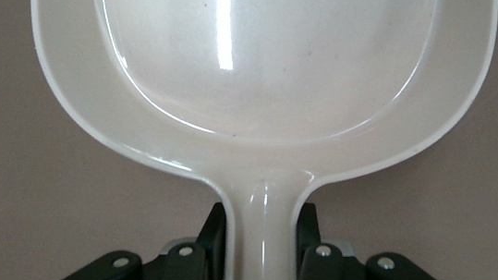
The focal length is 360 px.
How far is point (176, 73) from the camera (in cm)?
20.8
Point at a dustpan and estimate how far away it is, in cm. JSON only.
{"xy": [265, 46], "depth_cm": 20.9}
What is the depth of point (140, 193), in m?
0.226
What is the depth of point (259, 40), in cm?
20.9
